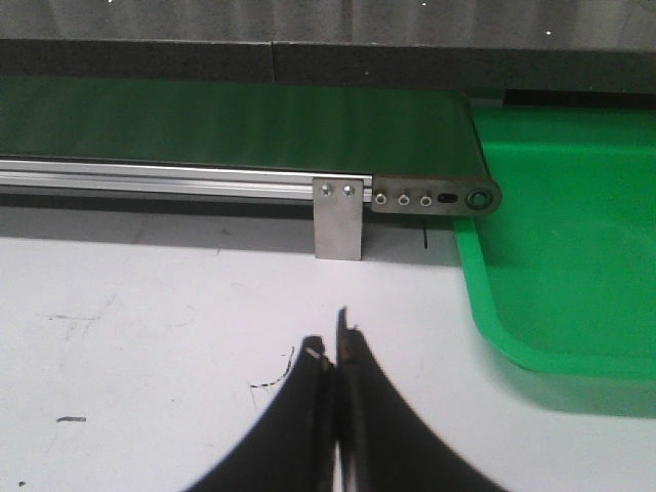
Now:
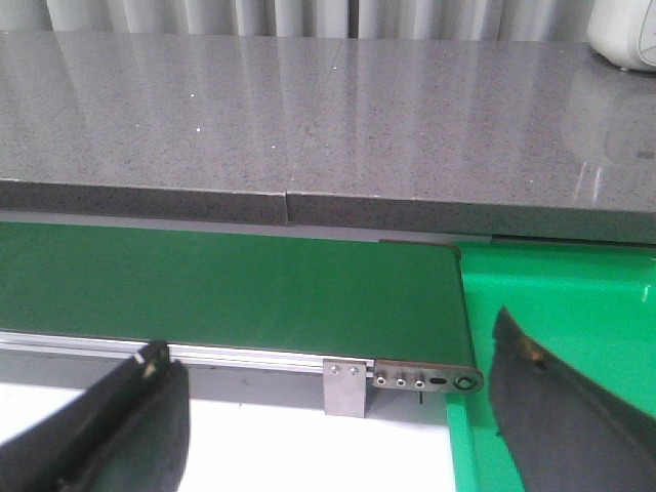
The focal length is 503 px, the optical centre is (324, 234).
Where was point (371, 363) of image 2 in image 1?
[369, 180]
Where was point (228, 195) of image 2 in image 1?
[206, 46]
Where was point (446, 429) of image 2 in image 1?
[455, 269]
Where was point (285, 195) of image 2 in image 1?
[271, 44]
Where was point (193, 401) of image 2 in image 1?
[165, 248]
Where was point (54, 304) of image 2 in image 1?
[1, 135]
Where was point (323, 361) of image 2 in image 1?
[313, 180]
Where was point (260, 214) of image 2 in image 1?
[244, 71]
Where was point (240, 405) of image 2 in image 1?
[219, 251]
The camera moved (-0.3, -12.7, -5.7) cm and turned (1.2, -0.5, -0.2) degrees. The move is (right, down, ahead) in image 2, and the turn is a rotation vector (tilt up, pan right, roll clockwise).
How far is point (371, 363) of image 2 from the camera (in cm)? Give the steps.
Match in image 1: (369, 180)
Lens distortion: small
Corrected for the turn = (369, 180) rotated by (-1.2, 0.5, 0.2) degrees = (374, 191)
Disparity in y = 191 - 363 = -172 px
Pixels from centre = 191 - 234 = -43 px
Depth = (focal length × move down - pixels from centre × move ahead) / disparity = (503 × (-12.7) - (-43) × (-5.7)) / (-172) = (-6388.1 - 245.1) / (-172) = -6633.2 / (-172) = 38.6 cm
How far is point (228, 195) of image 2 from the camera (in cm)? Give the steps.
Match in image 1: (206, 46)
Lens distortion: small
Corrected for the turn = (206, 46) rotated by (-1.2, 0.5, 0.2) degrees = (212, 58)
Disparity in y = 58 - 195 = -137 px
Pixels from centre = 58 - 234 = -176 px
Depth = (focal length × move down - pixels from centre × move ahead) / disparity = (503 × (-12.7) - (-176) × (-5.7)) / (-137) = (-6388.1 - 1003.2) / (-137) = -7391.3 / (-137) = 54.0 cm
